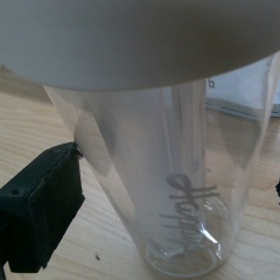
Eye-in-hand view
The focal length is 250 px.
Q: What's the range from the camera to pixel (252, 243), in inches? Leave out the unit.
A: 6.4
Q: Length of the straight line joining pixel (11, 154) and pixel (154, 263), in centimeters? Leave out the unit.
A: 18.2
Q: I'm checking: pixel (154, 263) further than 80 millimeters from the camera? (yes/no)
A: yes
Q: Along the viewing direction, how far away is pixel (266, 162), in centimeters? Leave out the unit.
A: 20.0
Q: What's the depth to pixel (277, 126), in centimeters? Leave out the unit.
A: 22.3
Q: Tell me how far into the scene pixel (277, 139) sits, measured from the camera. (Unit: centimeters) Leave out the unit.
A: 21.3
